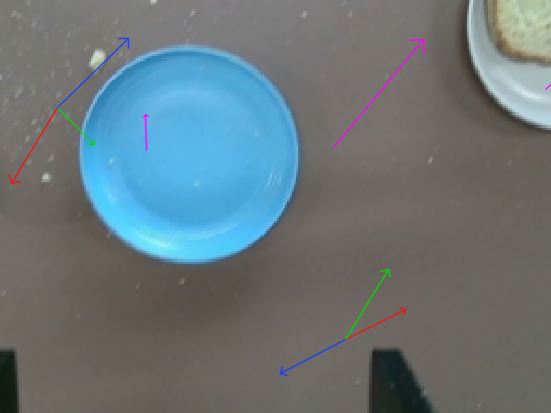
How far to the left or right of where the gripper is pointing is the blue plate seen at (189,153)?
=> Around 0.032 meters left.
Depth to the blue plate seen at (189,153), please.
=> I'd say 0.561 meters.
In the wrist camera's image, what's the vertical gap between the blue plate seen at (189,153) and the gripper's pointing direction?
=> Target offset 0.011 meters up.
